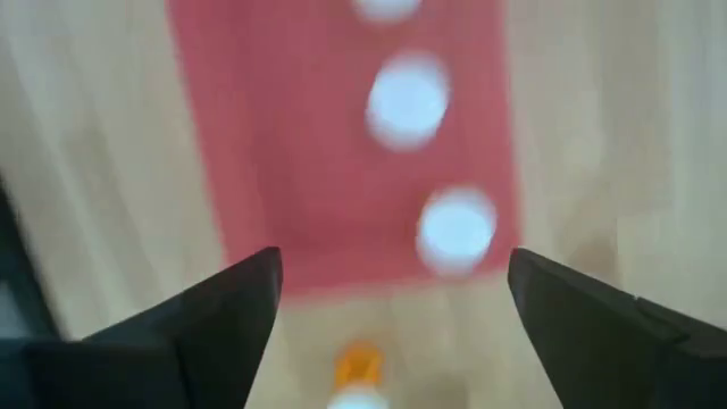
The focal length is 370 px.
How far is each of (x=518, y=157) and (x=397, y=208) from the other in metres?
0.099

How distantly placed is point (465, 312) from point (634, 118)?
0.633 ft

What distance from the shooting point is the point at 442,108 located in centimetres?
20.7

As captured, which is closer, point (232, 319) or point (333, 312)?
point (232, 319)

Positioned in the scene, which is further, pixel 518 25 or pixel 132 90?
pixel 132 90

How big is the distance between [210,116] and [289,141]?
6.3 cm

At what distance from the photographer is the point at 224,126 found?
0.284 meters

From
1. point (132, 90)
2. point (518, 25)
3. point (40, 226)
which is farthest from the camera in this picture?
point (40, 226)

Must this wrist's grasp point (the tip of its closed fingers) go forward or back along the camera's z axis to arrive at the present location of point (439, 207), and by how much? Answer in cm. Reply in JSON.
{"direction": "forward", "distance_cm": 11.2}

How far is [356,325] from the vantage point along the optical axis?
30.7 cm

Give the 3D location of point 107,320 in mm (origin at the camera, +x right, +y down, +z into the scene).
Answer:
(-223, 102, 318)

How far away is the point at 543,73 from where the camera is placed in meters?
0.264

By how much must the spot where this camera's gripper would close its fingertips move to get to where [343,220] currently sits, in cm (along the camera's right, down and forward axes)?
(-2.6, -0.5, 18.3)

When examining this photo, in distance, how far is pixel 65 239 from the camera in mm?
307

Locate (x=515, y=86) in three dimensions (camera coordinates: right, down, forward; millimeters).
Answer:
(111, -85, 267)

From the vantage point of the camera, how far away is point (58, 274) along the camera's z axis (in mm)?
313

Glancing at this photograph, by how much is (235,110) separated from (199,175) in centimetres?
5.9

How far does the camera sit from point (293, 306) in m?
0.307

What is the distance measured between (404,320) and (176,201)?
210mm

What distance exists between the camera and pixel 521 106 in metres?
0.269

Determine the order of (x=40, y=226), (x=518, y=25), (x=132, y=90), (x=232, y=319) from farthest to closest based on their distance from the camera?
(x=40, y=226) → (x=132, y=90) → (x=518, y=25) → (x=232, y=319)

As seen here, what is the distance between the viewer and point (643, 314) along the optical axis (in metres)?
0.066

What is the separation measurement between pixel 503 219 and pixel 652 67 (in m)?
0.149

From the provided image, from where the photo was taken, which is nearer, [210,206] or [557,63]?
[557,63]

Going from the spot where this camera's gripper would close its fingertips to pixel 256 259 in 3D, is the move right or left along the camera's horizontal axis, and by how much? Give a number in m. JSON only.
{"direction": "left", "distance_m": 0.036}

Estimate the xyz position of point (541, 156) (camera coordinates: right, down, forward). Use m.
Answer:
(0.134, -0.036, 0.275)

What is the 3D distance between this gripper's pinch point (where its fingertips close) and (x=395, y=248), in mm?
186
